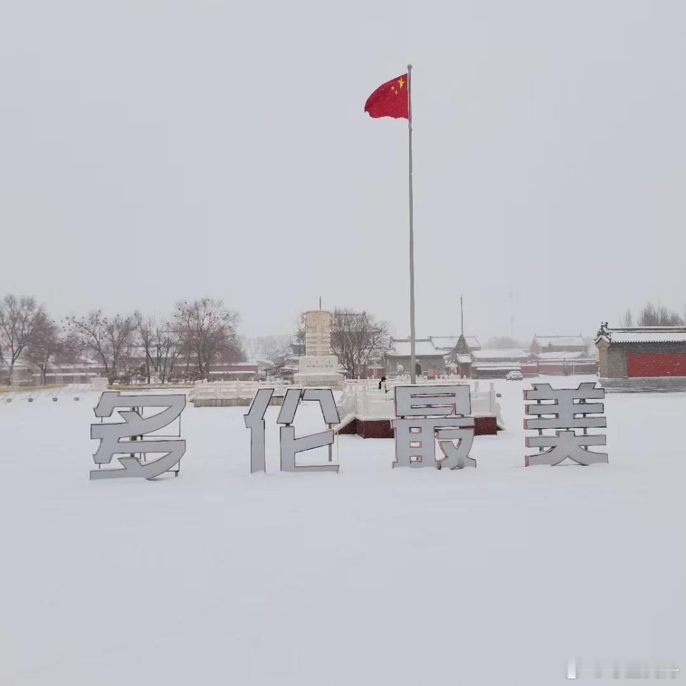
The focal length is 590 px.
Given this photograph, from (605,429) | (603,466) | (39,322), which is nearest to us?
(603,466)

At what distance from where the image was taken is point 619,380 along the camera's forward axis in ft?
128

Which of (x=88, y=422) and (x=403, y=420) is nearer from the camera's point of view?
(x=403, y=420)

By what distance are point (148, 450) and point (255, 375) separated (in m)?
65.4

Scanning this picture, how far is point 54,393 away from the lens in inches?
1719

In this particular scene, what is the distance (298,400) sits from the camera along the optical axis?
10734mm

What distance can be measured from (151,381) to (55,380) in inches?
640

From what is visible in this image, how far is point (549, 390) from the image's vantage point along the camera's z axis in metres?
11.3

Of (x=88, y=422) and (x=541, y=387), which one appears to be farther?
(x=88, y=422)

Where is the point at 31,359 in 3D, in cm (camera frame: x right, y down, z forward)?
(-3481, 188, 6544)

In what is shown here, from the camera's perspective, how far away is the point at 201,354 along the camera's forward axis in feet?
226

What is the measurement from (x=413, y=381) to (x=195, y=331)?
157 feet

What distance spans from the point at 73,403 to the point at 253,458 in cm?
2913

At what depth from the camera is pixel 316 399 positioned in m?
10.9

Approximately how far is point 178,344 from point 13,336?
1694 cm

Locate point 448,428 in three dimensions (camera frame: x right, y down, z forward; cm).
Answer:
(200, 162, 1109)

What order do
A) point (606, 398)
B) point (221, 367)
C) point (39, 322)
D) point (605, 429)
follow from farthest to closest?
point (221, 367) → point (39, 322) → point (606, 398) → point (605, 429)

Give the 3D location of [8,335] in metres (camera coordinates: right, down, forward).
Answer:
(-34.94, -0.83, 61.19)

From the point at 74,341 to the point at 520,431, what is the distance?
5915cm

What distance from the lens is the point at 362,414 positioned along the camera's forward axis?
17453 mm

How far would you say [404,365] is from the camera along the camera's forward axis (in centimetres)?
7062

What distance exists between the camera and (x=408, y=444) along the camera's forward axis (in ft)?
36.1

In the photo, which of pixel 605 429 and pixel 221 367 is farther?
pixel 221 367
